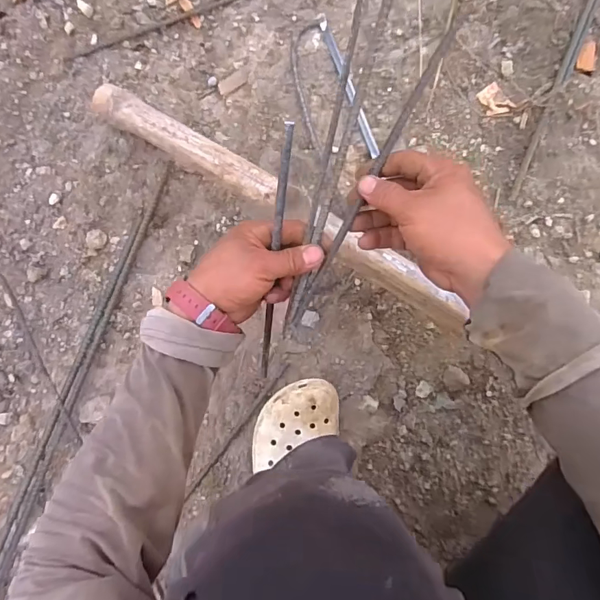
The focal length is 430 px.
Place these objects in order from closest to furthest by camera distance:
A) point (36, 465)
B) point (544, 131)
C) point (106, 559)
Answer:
point (106, 559)
point (36, 465)
point (544, 131)

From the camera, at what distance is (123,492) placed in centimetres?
32.6

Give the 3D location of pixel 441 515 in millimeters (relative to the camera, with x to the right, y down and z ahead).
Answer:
(189, 288, 614)

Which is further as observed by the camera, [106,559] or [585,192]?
[585,192]

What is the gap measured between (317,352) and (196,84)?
45.2 cm

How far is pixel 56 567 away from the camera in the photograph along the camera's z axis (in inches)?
12.09

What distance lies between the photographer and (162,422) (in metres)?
0.348

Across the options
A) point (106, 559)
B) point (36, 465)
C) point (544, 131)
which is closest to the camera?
point (106, 559)

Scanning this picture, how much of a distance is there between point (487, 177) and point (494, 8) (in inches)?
11.24

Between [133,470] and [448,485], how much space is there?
452mm

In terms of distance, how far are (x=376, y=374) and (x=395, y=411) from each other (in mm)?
62

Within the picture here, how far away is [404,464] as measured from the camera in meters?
0.620

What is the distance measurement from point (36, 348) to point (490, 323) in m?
0.589

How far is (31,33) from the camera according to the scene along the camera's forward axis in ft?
2.021

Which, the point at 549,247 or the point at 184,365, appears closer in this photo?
the point at 184,365

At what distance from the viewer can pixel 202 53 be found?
64.9 centimetres

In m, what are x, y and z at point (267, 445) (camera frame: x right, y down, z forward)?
(-0.043, 0.183, 0.559)

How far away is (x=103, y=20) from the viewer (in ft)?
2.033

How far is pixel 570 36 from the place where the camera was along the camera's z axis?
2.129 feet

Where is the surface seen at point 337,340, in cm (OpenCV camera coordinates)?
(5.1, 5.5, 62.0)

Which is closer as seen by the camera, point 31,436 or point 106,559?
point 106,559

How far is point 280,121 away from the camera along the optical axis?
0.632m

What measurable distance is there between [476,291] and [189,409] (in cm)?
24.8
